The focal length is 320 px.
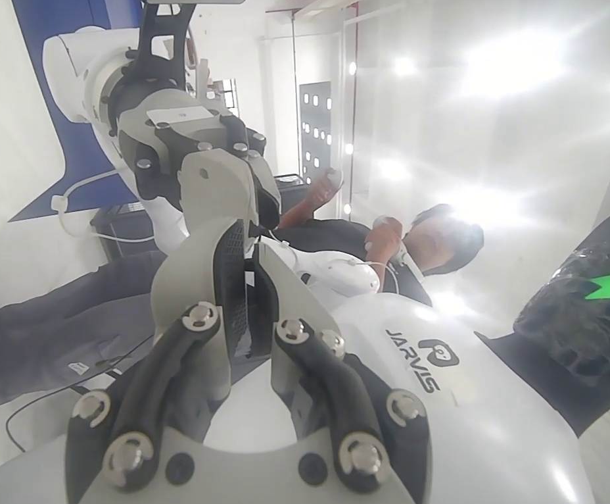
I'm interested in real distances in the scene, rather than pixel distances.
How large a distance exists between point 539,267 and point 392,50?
14.545ft

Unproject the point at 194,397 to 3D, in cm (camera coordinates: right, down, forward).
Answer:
(-2.9, 3.9, 8.0)

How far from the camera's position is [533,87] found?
4135mm

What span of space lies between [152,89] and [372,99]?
7.061 meters

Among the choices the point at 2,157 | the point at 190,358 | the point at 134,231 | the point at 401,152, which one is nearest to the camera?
the point at 190,358

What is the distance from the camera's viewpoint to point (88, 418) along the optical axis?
0.063m

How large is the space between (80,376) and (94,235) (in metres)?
1.558

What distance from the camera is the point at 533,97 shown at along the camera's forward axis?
163.16 inches

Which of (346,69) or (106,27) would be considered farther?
(346,69)

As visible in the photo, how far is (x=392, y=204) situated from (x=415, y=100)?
1843 mm

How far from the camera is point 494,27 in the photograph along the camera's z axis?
4.382 meters

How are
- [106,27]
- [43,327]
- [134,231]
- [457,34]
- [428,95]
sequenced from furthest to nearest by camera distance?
[428,95] → [457,34] → [134,231] → [43,327] → [106,27]

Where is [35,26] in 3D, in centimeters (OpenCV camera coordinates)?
(-51.6, -44.1, 50.1)

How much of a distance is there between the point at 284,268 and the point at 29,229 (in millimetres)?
1788

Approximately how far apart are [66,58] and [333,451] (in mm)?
321

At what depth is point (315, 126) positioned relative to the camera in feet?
22.484

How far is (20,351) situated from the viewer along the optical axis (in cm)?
74.2

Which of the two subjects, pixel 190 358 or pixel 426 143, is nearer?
pixel 190 358

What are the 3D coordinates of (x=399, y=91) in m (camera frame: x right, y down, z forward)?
(1.696, -2.905, 5.926)

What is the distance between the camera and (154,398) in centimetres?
6.5

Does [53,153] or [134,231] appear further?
[134,231]

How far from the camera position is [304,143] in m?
6.898

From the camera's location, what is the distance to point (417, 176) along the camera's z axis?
19.198ft
